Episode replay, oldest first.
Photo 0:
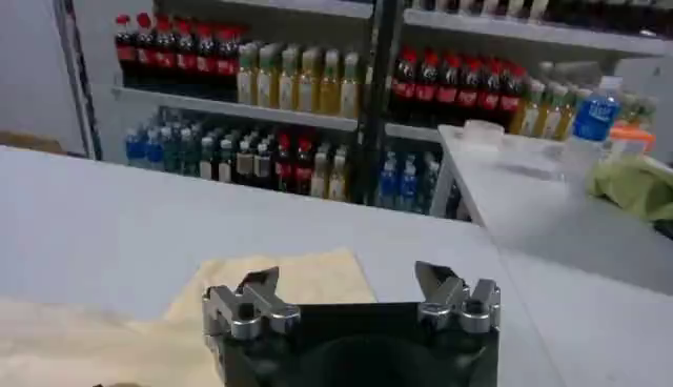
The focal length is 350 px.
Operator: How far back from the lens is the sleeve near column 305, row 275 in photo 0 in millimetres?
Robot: Around 354 mm
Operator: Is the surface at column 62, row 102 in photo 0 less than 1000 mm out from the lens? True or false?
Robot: False
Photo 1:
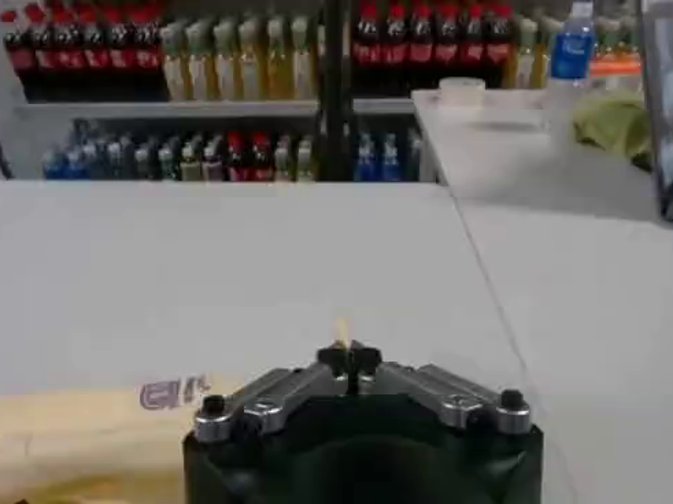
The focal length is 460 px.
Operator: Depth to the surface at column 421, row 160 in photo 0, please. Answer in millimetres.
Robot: Around 1359 mm
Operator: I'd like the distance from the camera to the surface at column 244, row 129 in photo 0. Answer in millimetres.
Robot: Around 1469 mm
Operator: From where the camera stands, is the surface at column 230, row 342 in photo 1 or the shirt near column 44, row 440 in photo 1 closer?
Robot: The shirt near column 44, row 440 in photo 1
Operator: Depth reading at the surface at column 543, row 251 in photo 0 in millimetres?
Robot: Around 453 mm
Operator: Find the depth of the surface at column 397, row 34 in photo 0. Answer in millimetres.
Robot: Around 1015 mm
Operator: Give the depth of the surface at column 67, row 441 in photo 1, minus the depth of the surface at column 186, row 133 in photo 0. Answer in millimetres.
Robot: -1032 mm
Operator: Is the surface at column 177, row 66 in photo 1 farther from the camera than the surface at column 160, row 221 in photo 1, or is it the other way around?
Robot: The surface at column 177, row 66 in photo 1
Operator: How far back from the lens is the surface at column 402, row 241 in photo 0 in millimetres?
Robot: Around 434 mm
